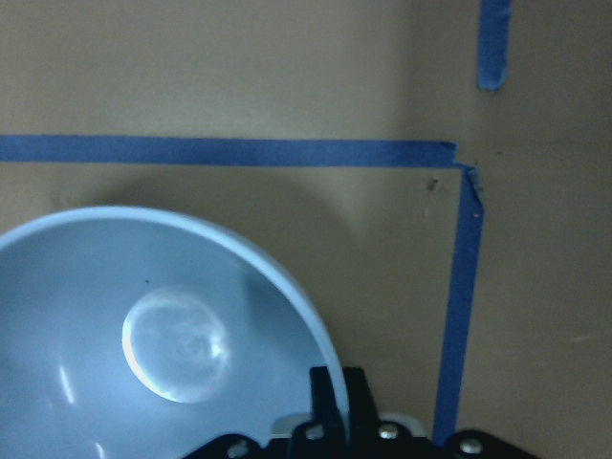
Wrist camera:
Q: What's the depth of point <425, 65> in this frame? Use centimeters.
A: About 15.5 centimeters from the camera.
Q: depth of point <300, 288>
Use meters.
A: That's 0.170 meters.
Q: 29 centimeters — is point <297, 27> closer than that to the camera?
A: yes
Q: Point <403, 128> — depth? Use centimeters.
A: Looks like 16.1 centimeters.
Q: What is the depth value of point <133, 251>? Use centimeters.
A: Roughly 16.5 centimeters from the viewpoint.
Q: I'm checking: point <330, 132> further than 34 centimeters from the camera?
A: no
